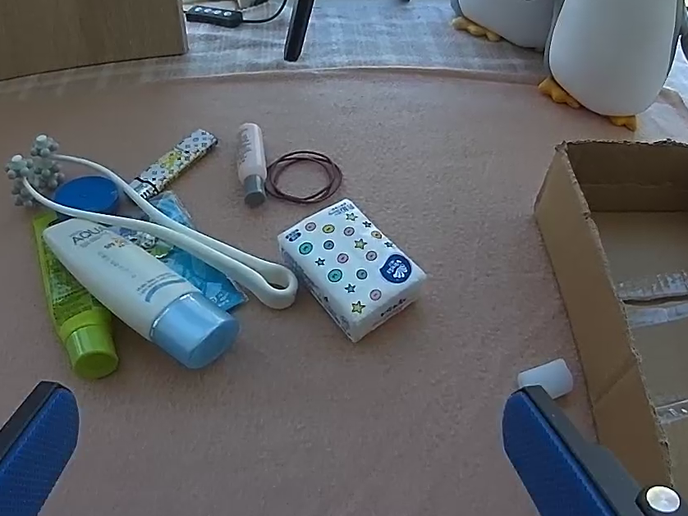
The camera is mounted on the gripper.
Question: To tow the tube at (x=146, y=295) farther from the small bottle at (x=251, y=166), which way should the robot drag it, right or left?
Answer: Left

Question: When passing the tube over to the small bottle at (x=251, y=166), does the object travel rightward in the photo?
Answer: Yes

